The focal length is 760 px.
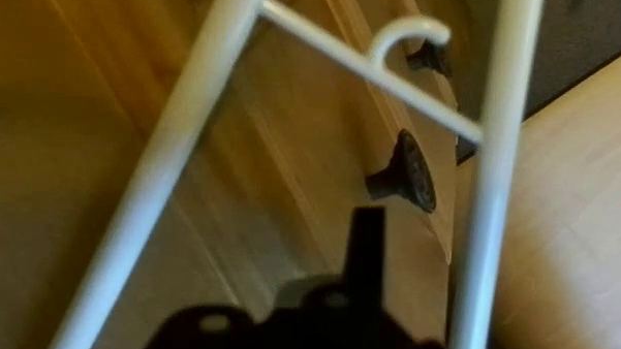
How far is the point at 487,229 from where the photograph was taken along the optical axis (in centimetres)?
14.7

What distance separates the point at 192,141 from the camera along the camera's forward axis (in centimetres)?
14.6

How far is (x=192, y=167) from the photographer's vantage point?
0.518 ft

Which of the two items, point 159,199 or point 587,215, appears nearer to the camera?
point 159,199

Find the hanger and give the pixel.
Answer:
(499,150)

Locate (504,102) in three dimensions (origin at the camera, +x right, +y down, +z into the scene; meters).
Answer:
(0.036, -0.013, 0.136)

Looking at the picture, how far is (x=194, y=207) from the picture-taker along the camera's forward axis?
6.35 inches

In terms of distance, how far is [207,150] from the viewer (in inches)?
6.24

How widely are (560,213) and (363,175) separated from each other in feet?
0.970

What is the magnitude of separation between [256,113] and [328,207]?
42 millimetres

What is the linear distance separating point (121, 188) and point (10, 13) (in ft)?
0.129

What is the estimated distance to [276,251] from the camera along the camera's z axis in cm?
17.3

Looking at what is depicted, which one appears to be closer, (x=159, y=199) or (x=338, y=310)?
(x=338, y=310)

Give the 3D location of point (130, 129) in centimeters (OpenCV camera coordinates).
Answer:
(-3.5, -0.9, 15.5)

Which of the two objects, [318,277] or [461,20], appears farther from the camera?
[461,20]

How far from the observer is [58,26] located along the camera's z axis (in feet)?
0.486

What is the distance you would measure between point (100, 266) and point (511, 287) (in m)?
0.437

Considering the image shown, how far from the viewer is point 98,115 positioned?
155mm
